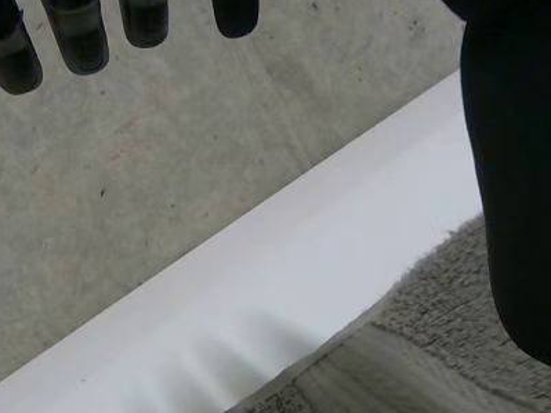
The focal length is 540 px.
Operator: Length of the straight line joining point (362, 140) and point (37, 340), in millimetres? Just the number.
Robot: 405
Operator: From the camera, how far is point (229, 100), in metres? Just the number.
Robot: 0.584
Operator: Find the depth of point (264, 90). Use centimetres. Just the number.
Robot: 59.9
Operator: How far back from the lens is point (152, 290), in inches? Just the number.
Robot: 20.1
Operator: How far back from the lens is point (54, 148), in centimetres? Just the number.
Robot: 51.5
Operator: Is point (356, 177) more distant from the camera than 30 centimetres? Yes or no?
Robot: Yes.
